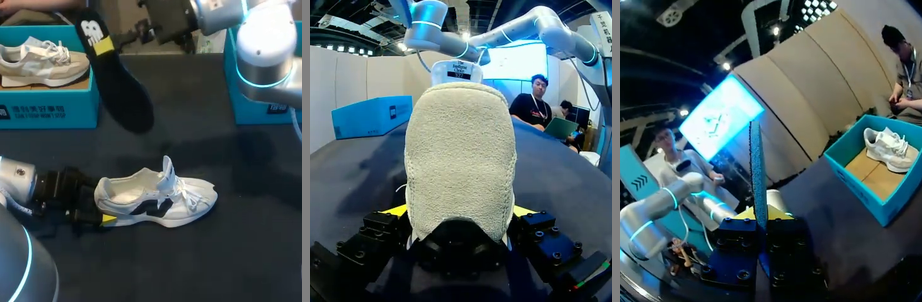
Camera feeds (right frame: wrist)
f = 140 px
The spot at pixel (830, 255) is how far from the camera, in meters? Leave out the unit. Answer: 0.305
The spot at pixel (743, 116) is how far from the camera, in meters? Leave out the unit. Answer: 1.632
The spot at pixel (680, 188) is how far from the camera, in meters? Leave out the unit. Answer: 0.476
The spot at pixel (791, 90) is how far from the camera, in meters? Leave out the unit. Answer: 1.891
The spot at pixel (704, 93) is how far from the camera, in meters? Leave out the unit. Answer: 4.994
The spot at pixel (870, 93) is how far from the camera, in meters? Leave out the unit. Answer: 1.712
